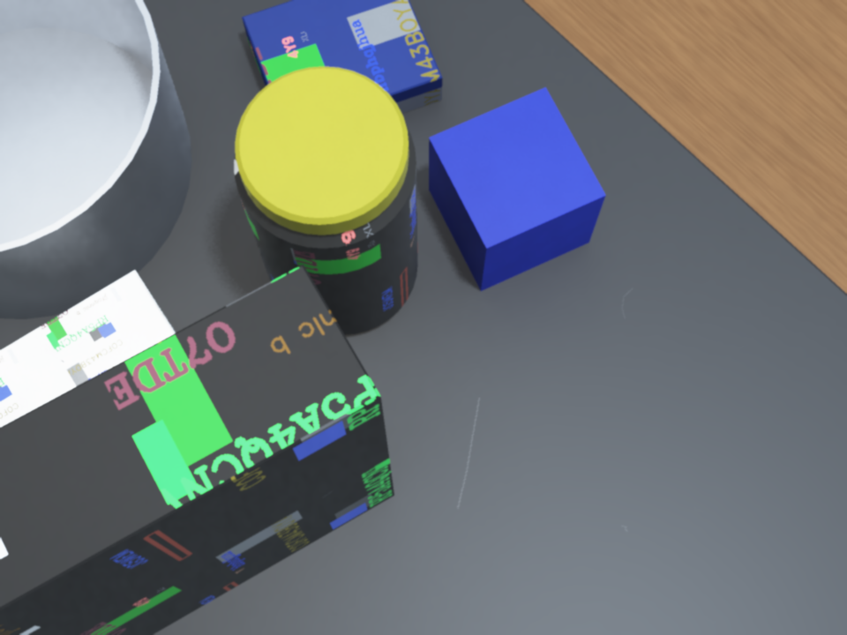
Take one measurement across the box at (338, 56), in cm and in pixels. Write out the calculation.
Real size ~ 9.1 cm
Edges: (254, 56), (432, 56)
Size in pixels = 432 - 254 = 178 px
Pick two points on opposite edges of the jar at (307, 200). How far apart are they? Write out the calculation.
Real size ~ 7.1 cm
Edges: (242, 202), (416, 198)
Size in pixels = sqrt((416 - 242)**2 + (202 - 198)**2) = 174 px
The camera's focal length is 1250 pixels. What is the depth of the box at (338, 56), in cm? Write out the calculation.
Distance from the camera = focal length * real size / size in pixels = 1250 * 9.1 / 178 = 63.9 cm
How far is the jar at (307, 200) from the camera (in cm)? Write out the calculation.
Distance from the camera = focal length * real size / size in pixels = 1250 * 7.1 / 174 = 51.0 cm
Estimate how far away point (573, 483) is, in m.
0.60
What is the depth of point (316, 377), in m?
0.41
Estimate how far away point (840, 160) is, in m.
1.49
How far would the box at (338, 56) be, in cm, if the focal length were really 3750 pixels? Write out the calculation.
Distance from the camera = focal length * real size / size in pixels = 3750 * 9.1 / 178 = 191.7 cm
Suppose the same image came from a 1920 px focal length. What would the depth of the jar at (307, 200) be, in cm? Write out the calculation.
Distance from the camera = focal length * real size / size in pixels = 1920 * 7.1 / 174 = 78.3 cm
